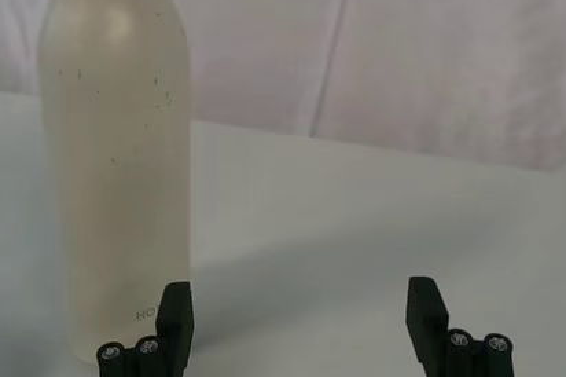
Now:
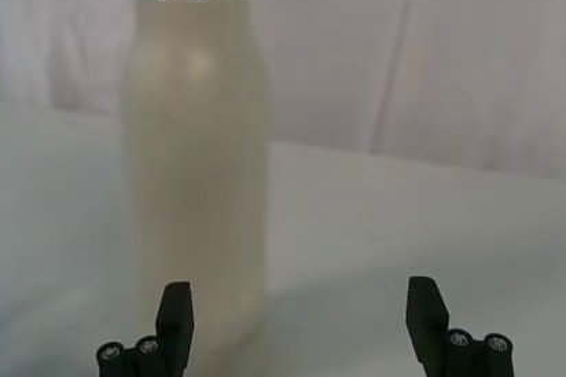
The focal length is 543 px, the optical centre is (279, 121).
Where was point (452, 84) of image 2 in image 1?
[389, 70]
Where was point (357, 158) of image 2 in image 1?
[296, 141]
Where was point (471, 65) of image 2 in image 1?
[408, 52]
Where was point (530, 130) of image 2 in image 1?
[462, 115]
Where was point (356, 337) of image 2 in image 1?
[281, 305]
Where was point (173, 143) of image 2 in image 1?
[90, 104]
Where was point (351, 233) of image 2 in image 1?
[284, 210]
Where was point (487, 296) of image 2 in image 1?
[409, 267]
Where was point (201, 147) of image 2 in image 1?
[117, 108]
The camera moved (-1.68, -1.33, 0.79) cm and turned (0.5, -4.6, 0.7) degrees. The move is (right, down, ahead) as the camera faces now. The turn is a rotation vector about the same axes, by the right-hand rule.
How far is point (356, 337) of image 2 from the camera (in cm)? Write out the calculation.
Match in image 1: (281, 305)
Lens distortion: small
Without the rotation = (281, 305) rotated by (-0.5, 4.6, -0.7) degrees = (327, 311)
Shift in x = 327 - 356 = -29 px
Pixels from centre = 327 - 279 = 48 px
Depth = (focal length × move right - pixels from centre × move ahead) / shift = (543 × (-1.68) - 48 × 0.79) / (-29) = (-912.24 - 37.92) / (-29) = -950.16 / (-29) = 32.8 cm
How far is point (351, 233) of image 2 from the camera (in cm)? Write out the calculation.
Match in image 1: (284, 210)
Lens distortion: small
Without the rotation = (284, 210) rotated by (-0.5, 4.6, -0.7) degrees = (329, 215)
Shift in x = 329 - 351 = -22 px
Pixels from centre = 329 - 279 = 50 px
Depth = (focal length × move right - pixels from centre × move ahead) / shift = (543 × (-1.68) - 50 × 0.79) / (-22) = (-912.24 - 39.5) / (-22) = -951.74 / (-22) = 43.3 cm
